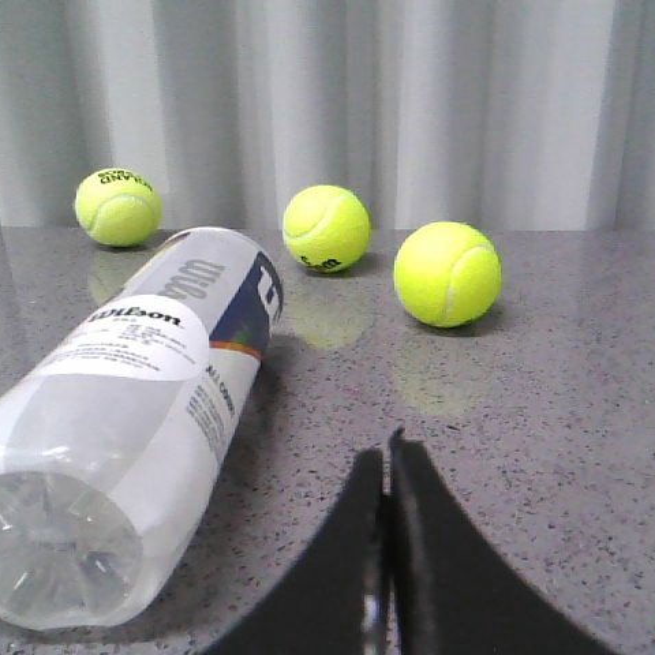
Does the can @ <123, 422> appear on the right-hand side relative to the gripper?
No.

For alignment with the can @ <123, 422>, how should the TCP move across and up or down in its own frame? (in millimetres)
80 millimetres left / 31 millimetres down.

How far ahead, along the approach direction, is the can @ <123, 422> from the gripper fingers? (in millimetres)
79 millimetres.

